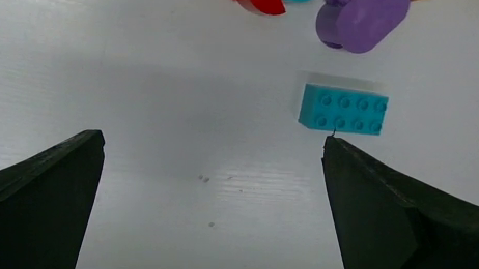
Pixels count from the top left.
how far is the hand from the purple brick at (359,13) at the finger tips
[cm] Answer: about 17.7 cm
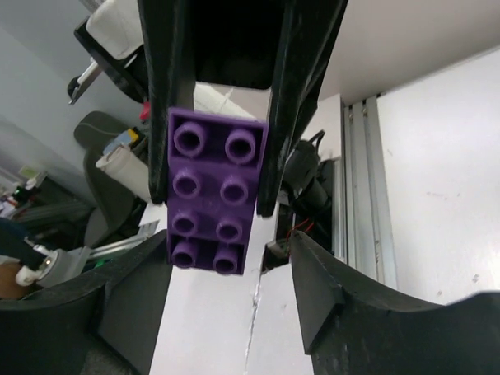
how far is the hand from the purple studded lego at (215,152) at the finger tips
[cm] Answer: about 5.4 cm
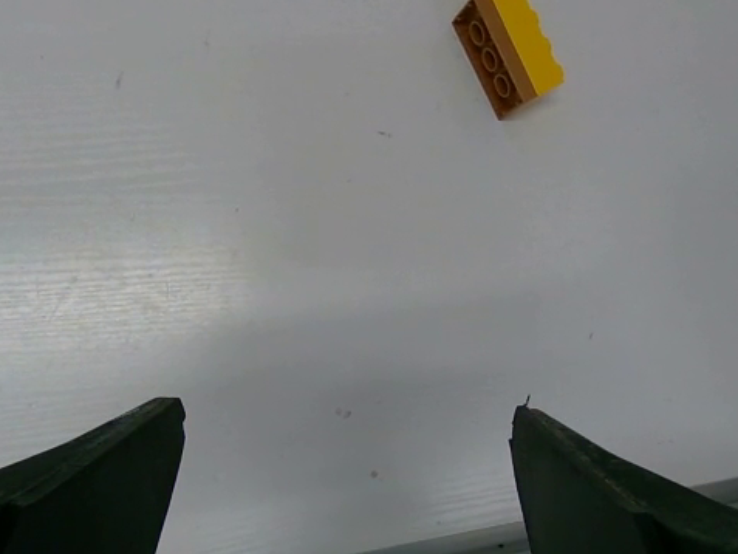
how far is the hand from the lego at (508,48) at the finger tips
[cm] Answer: about 26.8 cm
